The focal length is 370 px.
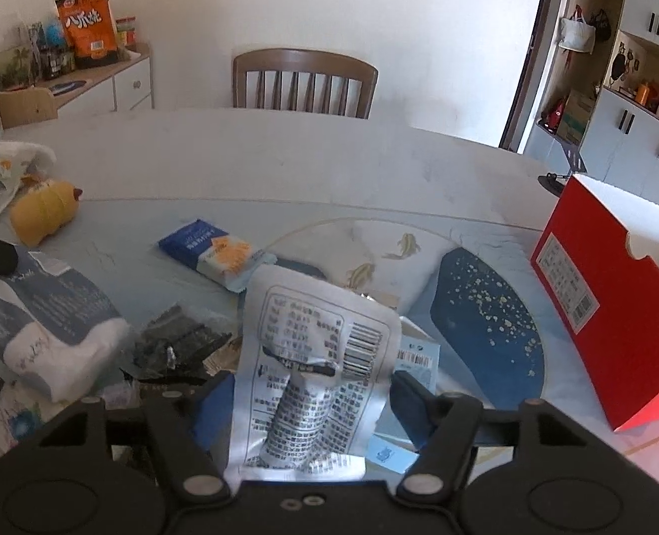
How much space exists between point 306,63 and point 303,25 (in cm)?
13.5

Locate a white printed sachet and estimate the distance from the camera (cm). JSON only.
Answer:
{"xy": [318, 349], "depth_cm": 12.3}

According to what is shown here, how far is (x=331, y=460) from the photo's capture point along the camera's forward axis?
12.8 cm

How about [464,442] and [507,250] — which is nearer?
[464,442]

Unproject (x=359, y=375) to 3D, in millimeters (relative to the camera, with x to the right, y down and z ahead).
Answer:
(10, 37, 124)

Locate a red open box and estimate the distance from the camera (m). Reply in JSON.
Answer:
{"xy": [624, 319], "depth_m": 0.193}

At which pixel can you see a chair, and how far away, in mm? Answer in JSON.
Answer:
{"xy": [304, 60], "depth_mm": 1090}

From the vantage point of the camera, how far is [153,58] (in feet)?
3.026

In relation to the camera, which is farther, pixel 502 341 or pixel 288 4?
pixel 288 4

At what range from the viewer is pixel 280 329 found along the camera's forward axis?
12.2cm

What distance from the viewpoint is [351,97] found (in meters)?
1.228

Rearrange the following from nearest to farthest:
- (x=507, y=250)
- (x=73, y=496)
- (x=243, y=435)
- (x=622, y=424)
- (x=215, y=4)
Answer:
(x=73, y=496), (x=243, y=435), (x=622, y=424), (x=507, y=250), (x=215, y=4)

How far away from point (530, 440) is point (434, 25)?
4.686ft

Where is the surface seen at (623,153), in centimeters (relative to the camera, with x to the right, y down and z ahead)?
(149.4, -62.0, 138.0)

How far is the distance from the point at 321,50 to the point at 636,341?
1214 mm

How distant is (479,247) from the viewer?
1.098 feet

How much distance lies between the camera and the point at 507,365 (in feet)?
0.742

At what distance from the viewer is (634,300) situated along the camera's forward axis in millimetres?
184

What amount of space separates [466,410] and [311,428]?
0.200 feet

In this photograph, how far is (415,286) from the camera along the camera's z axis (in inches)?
10.33

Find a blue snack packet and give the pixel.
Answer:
(215, 252)
